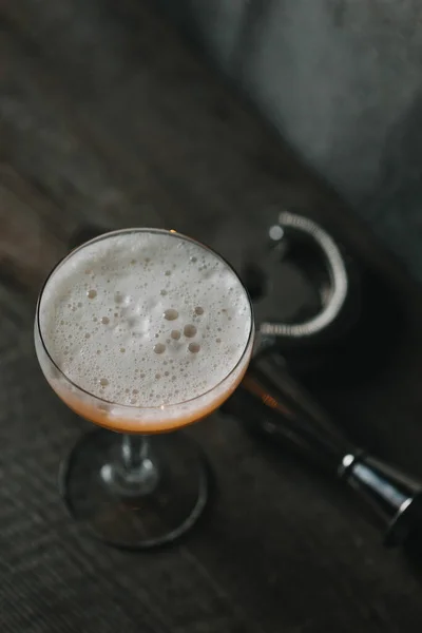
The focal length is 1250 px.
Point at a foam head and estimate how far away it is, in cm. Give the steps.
Location: (145, 319)
Edge pixels: (39, 312), (250, 325)
Apparent size = √((250 − 39)² + (325 − 312)²) = 211 px
Real size ≈ 8.7 cm
Depth = focal length × real size / apparent size = 1250 × 8.7 / 211 = 51.5 cm
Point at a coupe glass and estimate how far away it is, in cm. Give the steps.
Location: (133, 460)
Edge pixels: (114, 232), (142, 549)
Apparent size = √((142 − 114)² + (549 − 232)²) = 318 px
Real size ≈ 15.1 cm
Depth = focal length × real size / apparent size = 1250 × 15.1 / 318 = 59.4 cm
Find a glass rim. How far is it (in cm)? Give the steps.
Location: (139, 231)
Edge pixels: (38, 303), (253, 332)
Apparent size = √((253 − 38)² + (332 − 303)²) = 217 px
Real size ≈ 9.2 cm
Depth = focal length × real size / apparent size = 1250 × 9.2 / 217 = 53.0 cm
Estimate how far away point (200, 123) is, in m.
0.707
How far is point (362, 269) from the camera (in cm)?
66.4
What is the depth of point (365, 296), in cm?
65.2
